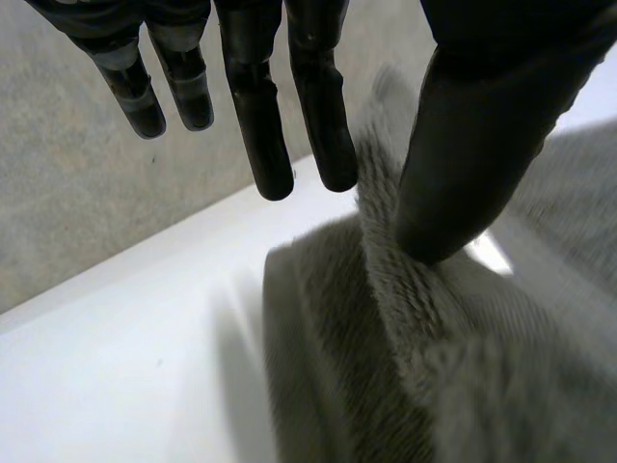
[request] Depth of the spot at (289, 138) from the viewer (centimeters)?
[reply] 62.3
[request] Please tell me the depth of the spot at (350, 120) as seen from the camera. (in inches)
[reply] 25.5
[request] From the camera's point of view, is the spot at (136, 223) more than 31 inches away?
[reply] nope
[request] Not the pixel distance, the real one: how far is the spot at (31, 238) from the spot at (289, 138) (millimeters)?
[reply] 410
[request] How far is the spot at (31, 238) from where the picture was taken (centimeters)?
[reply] 53.7
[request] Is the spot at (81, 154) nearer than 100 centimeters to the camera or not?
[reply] yep
